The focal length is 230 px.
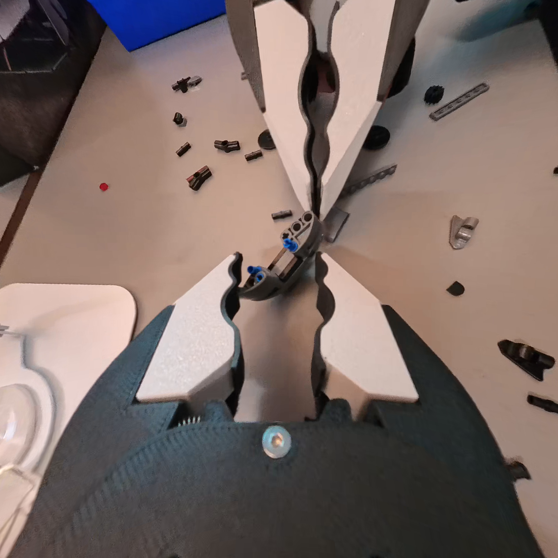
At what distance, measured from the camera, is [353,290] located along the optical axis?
10.0 cm

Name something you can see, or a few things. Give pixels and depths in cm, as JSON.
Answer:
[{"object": "grey bracket", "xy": [462, 231], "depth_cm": 15.3}, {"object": "holed grey beam", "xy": [460, 102], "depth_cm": 18.7}, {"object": "desk", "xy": [121, 241], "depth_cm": 21.8}]

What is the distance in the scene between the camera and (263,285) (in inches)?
5.18

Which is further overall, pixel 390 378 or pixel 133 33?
pixel 133 33

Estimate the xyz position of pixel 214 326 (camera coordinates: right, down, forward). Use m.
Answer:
(-0.023, 0.017, 0.082)

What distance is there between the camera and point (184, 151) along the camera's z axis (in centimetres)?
23.6

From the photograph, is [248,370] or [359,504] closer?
[359,504]

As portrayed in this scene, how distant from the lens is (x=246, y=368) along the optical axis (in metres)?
0.161

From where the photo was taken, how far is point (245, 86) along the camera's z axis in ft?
0.817

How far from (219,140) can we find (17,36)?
0.266 meters

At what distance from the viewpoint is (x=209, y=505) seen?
4.1 cm

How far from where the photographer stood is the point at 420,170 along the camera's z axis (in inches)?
7.06

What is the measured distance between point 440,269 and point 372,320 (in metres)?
0.104

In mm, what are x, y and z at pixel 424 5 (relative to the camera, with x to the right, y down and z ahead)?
(59, -111, 95)

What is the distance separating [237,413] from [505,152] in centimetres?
26.3

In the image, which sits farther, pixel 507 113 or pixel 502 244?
pixel 507 113

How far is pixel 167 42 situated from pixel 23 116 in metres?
0.195

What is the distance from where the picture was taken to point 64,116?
0.991ft
